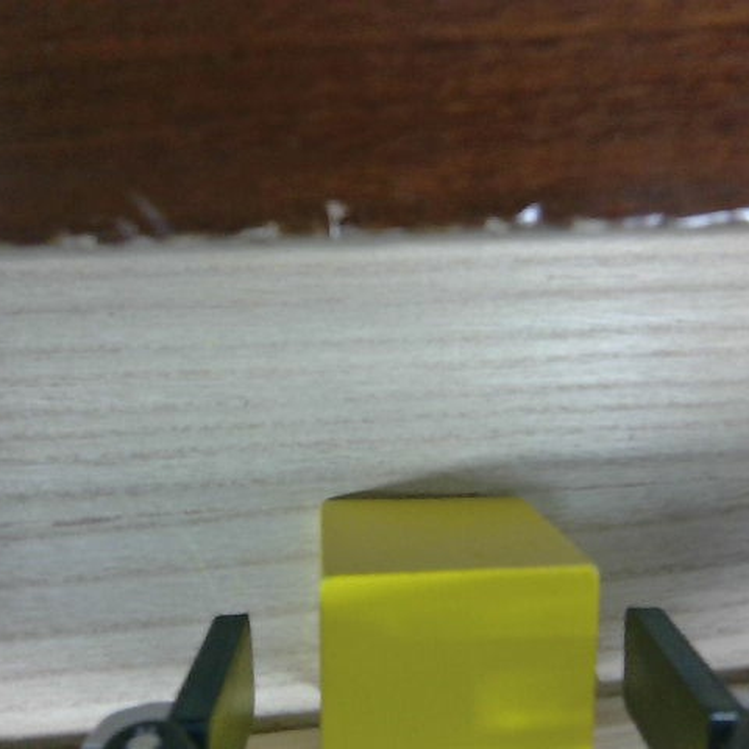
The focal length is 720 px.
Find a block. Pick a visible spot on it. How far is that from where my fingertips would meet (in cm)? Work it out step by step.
Where the fingertips would meet: at (434, 636), depth: about 16.0 cm
Block: at (459, 617), depth: about 13.0 cm
Forward = object depth - fingertip depth = 13.0 - 16.0 = -3.0 cm
Right of the fingertips: about 0.2 cm
Down from the fingertips: about -1.4 cm
Distance = sqrt(forward^2 + right^2 + down^2) = sqrt((-3.0)^2 + 0.2^2 + (-1.4)^2) = 3.3 cm
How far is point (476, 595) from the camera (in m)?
0.130
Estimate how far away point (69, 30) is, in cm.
7.9
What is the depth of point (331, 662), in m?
0.129
